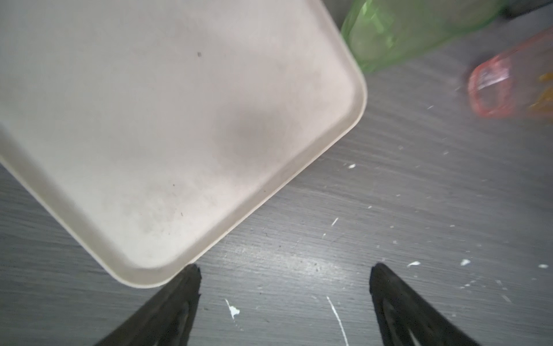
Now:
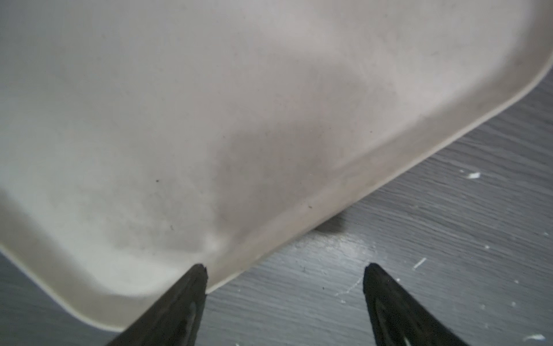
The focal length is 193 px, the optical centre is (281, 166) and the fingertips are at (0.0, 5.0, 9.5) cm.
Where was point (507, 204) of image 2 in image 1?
[373, 180]
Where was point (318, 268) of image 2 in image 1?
[275, 232]
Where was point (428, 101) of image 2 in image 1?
[318, 130]
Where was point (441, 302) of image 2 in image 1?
[353, 246]
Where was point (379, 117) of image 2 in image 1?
[295, 139]
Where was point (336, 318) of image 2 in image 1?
[292, 267]
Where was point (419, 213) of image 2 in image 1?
[328, 190]
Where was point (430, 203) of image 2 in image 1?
[332, 184]
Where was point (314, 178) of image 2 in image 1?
[266, 175]
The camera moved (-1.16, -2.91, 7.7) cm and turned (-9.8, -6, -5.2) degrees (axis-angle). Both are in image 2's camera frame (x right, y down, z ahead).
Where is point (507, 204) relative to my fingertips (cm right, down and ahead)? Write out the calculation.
In image 1: (373, 180)
Lens distortion: small
Without the rotation = (373, 180) rotated by (9.8, 6, 5.2) degrees = (399, 157)
Parallax in x = 399 - 507 = -108 px
Pixels from centre = 399 - 281 = 118 px
Depth = (focal length × move right - pixels from centre × move ahead) / parallax = (193 × (-1.16) - 118 × 7.7) / (-108) = (-223.88 - 908.6) / (-108) = -1132.48 / (-108) = 10.5 cm
Right of the camera = (x - centre x) × depth / focal length = (507 - 281) × 10.5 / 193 = 12.3 cm
Down from the camera = (y - centre y) × depth / focal length = (204 - 166) × 10.5 / 193 = 2.1 cm
Offset = (right, down, depth) - fingertips = (12.3, 2.1, 10.5) - (0.0, 5.0, 9.5) = (12.3, -2.9, 1.0) cm
If I closed now, would that point be between the fingertips? no
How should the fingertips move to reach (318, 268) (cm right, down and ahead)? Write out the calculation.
In image 1: (275, 232)
Lens distortion: small
Without the rotation = (275, 232) rotated by (9.8, 6, 5.2) degrees = (291, 197)
Parallax in y = 197 - 268 = -71 px
Pixels from centre = 197 - 166 = 31 px
Depth = (focal length × move down - pixels from centre × move ahead) / parallax = (193 × (-2.91) - 31 × 7.7) / (-71) = (-561.63 - 238.7) / (-71) = -800.33 / (-71) = 11.3 cm
Right of the camera ≈ 2.2 cm
Down from the camera ≈ 5.6 cm
Offset = (right, down, depth) - fingertips = (2.2, 5.6, 11.3) - (0.0, 5.0, 9.5) = (2.2, 0.6, 1.8) cm
If I closed now, would that point be between the fingertips? maybe
